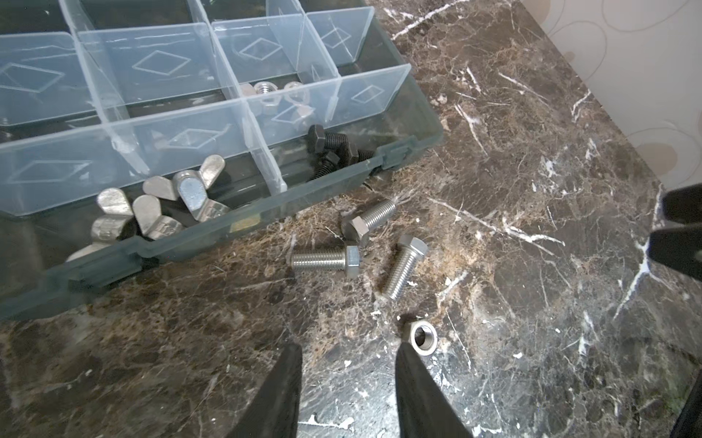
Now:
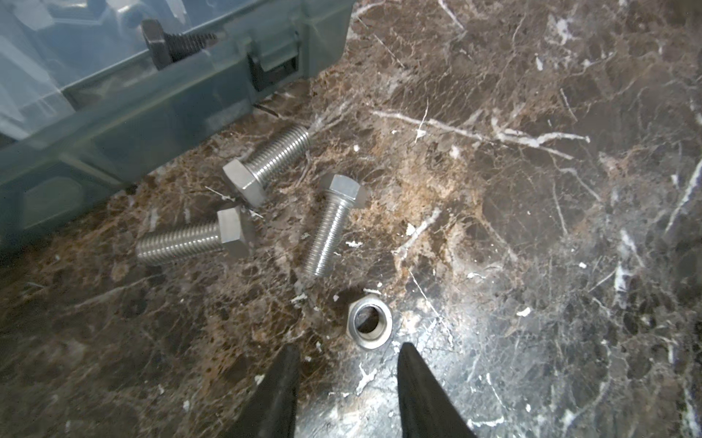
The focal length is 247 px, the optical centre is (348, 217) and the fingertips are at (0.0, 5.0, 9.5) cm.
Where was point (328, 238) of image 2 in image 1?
[401, 276]
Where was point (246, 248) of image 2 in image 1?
[347, 272]
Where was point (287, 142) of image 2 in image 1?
[382, 209]
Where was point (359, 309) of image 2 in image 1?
[417, 327]
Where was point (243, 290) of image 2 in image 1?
[342, 299]
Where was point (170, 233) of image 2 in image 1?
[314, 253]
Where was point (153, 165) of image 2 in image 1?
[301, 208]
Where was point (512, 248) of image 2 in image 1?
[511, 308]
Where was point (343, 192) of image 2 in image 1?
[417, 248]
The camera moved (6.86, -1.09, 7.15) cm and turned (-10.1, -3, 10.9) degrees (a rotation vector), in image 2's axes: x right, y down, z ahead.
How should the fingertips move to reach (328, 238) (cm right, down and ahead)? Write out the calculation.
In image 1: (401, 276)
Lens distortion: small
Corrected for the turn = (401, 276) rotated by (10.1, 3, -10.9) degrees = (419, 220)
Disparity in x = 419 - 328 = 91 px
Pixels from centre = 419 - 348 = 71 px
Depth = (focal length * move right - pixels from centre * move ahead) / disparity = (247 * 6.86 - 71 * 7.15) / 91 = (1694.42 - 507.65) / 91 = 1186.77 / 91 = 13.0 cm
Right of the camera = (x - centre x) * depth / focal length = (328 - 348) * 13.0 / 247 = -1.1 cm
Down from the camera = (y - centre y) * depth / focal length = (238 - 217) * 13.0 / 247 = 1.1 cm
Offset = (right, down, depth) - fingertips = (-1.1, 1.1, 13.0) - (0.0, 5.0, 9.5) = (-1.1, -3.9, 3.5) cm
Would closing now pinch that exact spot? no
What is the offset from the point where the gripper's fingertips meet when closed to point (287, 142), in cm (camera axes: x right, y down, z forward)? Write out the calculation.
In image 1: (382, 209)
Lens distortion: small
Corrected for the turn = (382, 209) rotated by (10.1, 3, -10.9) degrees = (390, 157)
Disparity in x = 390 - 287 = 103 px
Pixels from centre = 390 - 348 = 42 px
Depth = (focal length * move right - pixels from centre * move ahead) / disparity = (247 * 6.86 - 42 * 7.15) / 103 = (1694.42 - 300.3) / 103 = 1394.12 / 103 = 13.5 cm
Right of the camera ~ -3.3 cm
Down from the camera ~ -3.8 cm
Offset = (right, down, depth) - fingertips = (-3.3, -3.8, 13.5) - (0.0, 5.0, 9.5) = (-3.3, -8.8, 4.0) cm
Would closing now pinch that exact spot? no
